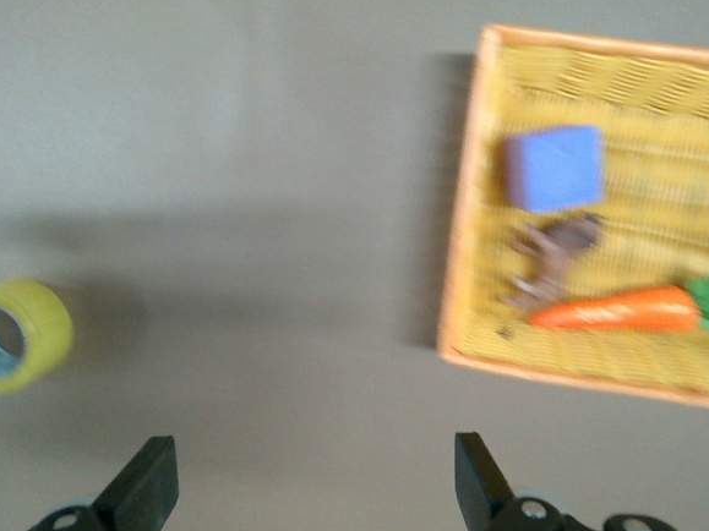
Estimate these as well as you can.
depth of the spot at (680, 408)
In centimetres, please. 49 centimetres
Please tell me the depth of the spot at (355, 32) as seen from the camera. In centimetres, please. 44 centimetres
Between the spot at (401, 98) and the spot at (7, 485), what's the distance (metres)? 0.62 metres
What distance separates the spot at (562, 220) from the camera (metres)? 0.45 metres
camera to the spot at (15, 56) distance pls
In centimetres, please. 46 centimetres
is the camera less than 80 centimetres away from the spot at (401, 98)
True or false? true
